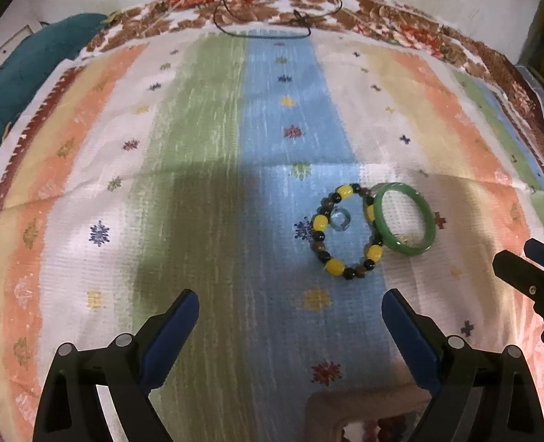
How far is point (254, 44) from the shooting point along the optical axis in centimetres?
35.0

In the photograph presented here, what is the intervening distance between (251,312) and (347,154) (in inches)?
7.12

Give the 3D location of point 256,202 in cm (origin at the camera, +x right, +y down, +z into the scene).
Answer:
(-1.4, -1.6, 20.7)

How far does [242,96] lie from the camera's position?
0.27 meters

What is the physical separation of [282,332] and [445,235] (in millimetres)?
186

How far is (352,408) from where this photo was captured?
0.414 feet

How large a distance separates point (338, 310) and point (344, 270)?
3.2 centimetres

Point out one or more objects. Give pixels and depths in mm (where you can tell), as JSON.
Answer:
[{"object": "green bangle", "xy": [428, 219]}, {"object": "black cord", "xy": [264, 37]}, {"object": "pinkish box", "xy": [325, 409], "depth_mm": 130}, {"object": "small clear blue ring", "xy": [340, 219]}]

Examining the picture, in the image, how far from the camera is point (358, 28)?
0.44m

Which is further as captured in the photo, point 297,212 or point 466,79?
point 466,79

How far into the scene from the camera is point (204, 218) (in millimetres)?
198

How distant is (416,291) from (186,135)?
27.7 cm

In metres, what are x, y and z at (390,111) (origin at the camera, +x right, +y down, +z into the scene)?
(0.162, -0.154, 0.279)

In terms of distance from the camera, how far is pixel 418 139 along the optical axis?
0.26 meters

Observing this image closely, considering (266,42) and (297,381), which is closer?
(297,381)

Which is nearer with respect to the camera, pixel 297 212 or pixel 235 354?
pixel 235 354

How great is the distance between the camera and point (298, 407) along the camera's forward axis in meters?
0.13

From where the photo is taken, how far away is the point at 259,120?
254 millimetres
